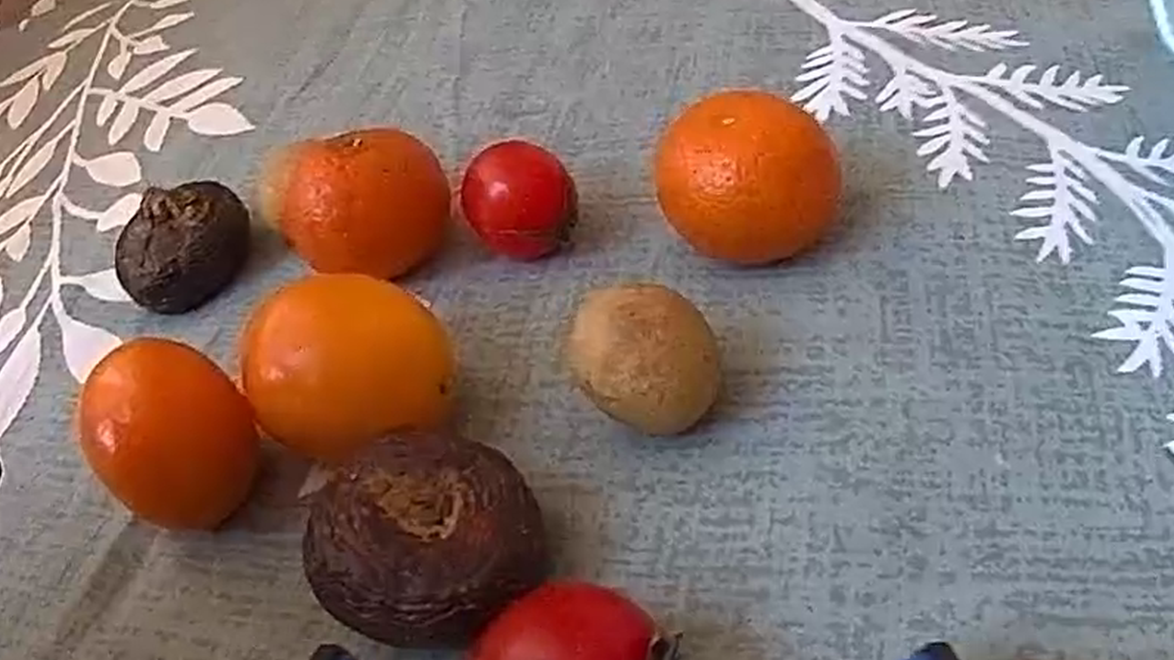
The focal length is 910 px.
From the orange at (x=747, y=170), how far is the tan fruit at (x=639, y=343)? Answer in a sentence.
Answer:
The actual distance between the orange at (x=747, y=170) and the tan fruit at (x=639, y=343) is close to 47 mm.
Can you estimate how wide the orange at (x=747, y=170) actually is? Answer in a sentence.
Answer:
The estimated width of the orange at (x=747, y=170) is 38 mm.
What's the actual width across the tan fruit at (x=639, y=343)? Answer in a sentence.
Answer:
A gripper closing on the tan fruit at (x=639, y=343) needs an opening of about 28 mm.
